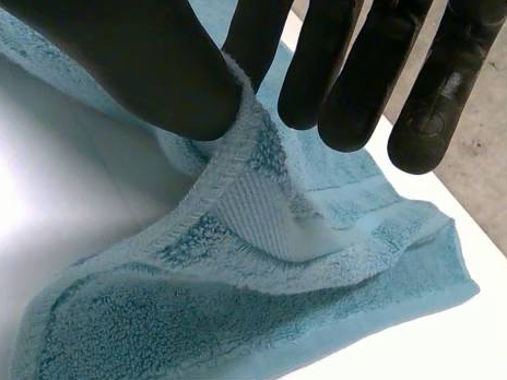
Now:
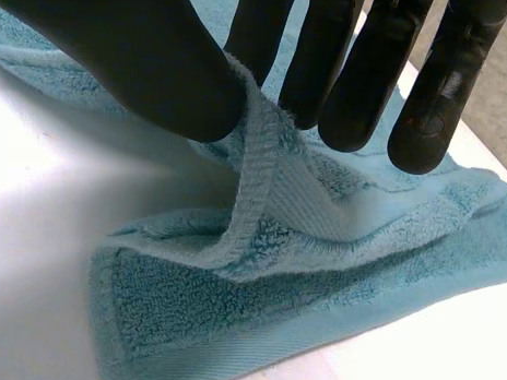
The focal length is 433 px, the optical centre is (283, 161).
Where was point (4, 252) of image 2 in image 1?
out of view
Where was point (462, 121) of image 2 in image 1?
hidden
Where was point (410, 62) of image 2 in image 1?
hidden
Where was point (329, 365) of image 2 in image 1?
out of view
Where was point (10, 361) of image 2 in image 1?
out of view
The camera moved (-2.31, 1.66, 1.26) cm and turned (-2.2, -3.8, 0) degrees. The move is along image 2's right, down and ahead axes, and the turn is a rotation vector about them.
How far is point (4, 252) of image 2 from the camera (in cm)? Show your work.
Match in image 1: out of view, so can't triangulate
Depth ≈ 13.3 cm
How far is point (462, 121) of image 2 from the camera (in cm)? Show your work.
Match in image 1: hidden, so can't triangulate
Depth ≈ 64.9 cm
